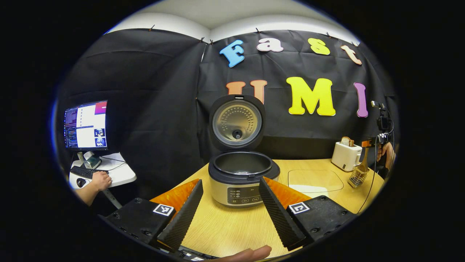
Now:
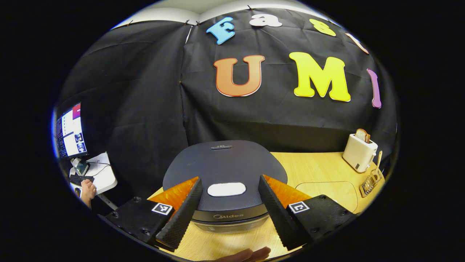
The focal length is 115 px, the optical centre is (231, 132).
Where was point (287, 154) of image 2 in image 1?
[284, 161]
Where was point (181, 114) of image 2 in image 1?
[195, 126]
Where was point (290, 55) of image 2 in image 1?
[287, 80]
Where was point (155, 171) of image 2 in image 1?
[167, 175]
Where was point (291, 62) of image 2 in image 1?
[288, 86]
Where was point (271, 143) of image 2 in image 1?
[271, 152]
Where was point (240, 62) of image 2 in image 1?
[247, 85]
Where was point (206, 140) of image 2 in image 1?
[215, 150]
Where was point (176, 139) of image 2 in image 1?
[189, 148]
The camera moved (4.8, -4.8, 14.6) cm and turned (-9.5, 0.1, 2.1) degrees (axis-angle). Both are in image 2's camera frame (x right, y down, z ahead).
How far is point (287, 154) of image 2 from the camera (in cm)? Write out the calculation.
Same point in image 1: (284, 161)
Lens distortion: too large to triangulate
Estimated depth: about 55.2 cm
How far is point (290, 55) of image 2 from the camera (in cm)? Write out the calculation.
Same point in image 1: (287, 80)
Lens distortion: too large to triangulate
Estimated depth: about 39.8 cm
